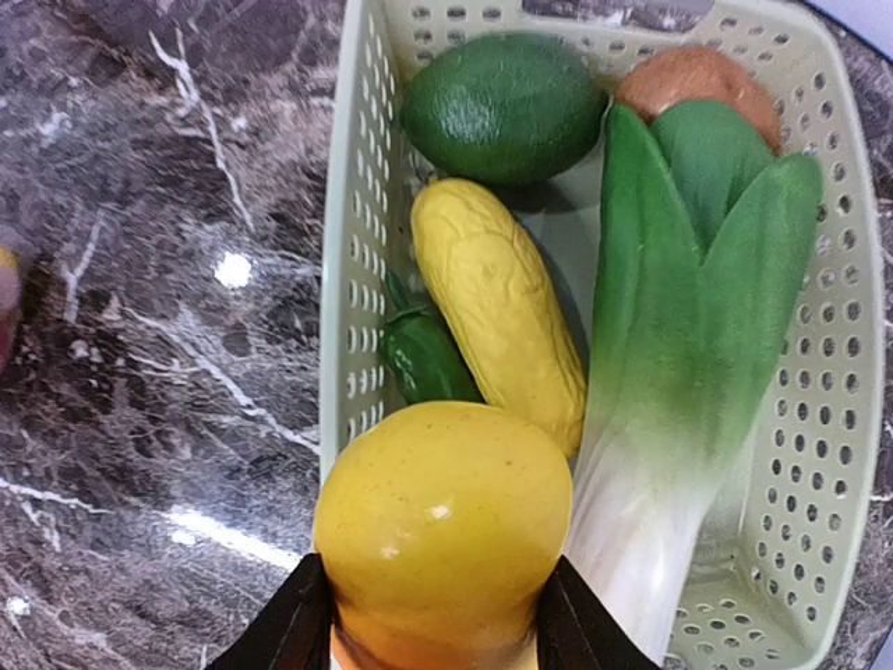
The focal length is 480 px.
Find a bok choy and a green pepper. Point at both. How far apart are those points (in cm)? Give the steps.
Bok choy: at (708, 217), depth ≈ 14.4 cm
Green pepper: at (420, 349), depth ≈ 18.4 cm
Difference in the image plane ≈ 11.1 cm
Depth difference = 18.4 − 14.4 = 4.0 cm
Distance = √(difference in the image plane² + depth difference²) = √(11.1² + 4.0²) = 11.8 cm
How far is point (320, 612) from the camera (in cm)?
8.0
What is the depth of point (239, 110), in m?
0.226
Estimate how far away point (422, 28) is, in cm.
17.4
